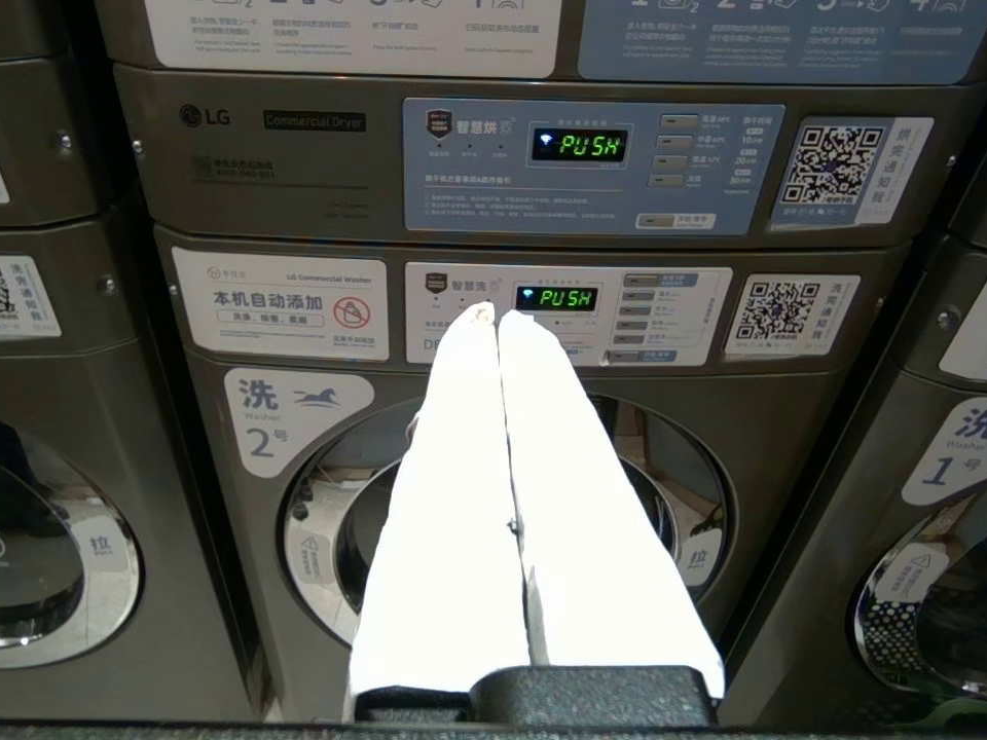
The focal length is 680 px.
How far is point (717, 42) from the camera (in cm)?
45.8
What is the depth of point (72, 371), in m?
0.665
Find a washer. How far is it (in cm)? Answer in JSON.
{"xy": [2, 589], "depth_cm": 89.0}
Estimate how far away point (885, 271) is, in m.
0.582
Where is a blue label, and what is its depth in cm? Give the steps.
Pixel: (769, 42)
Edge pixels: (581, 42), (980, 42)
Size in the image = 980 - 581 = 399 px
Physical size ≈ 28.0 cm
Distance from the camera = focal length · physical size / size in the image = 680 · 28.0 / 399 = 47.7 cm
